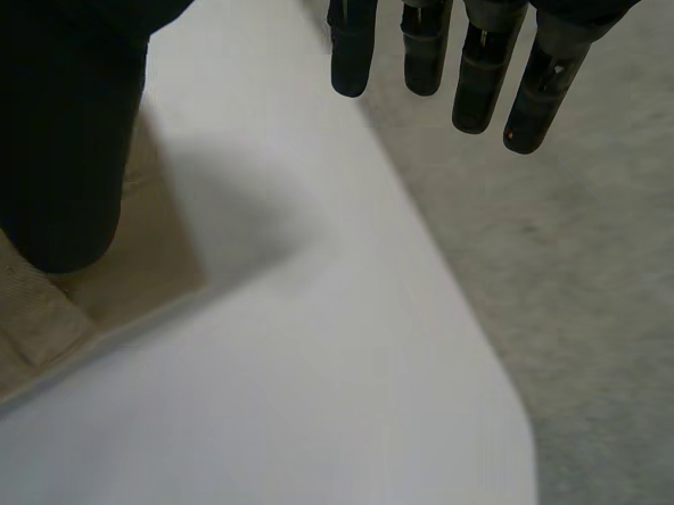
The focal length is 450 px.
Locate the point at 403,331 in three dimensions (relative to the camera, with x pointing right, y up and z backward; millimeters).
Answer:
(54, -65, -368)

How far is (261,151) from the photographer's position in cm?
29.8

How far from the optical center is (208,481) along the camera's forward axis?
0.538ft

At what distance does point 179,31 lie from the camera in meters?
0.280

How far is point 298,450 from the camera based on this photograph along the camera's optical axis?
209mm

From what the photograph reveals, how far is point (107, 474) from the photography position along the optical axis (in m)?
0.136

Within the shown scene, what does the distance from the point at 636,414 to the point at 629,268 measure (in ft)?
0.617

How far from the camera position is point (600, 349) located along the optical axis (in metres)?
0.534

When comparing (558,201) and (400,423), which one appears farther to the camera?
(558,201)

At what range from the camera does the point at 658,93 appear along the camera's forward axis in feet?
1.446

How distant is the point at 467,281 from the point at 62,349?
49.5cm

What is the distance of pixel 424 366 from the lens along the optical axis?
37.3 centimetres

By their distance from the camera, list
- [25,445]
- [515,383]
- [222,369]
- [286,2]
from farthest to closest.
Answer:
[515,383]
[286,2]
[222,369]
[25,445]

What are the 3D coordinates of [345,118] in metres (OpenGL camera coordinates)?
(0.009, 0.144, -0.483)

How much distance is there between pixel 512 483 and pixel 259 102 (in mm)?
430

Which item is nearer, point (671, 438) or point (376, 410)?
point (376, 410)

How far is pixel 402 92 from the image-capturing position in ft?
1.732

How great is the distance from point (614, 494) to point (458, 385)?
1.146 feet

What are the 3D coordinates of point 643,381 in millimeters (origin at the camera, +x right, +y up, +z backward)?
(363, -153, -527)

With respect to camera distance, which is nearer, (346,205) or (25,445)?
(25,445)

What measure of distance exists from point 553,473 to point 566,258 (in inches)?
12.04

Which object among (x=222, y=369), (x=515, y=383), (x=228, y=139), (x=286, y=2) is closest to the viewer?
(x=222, y=369)

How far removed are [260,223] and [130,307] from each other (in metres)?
0.105
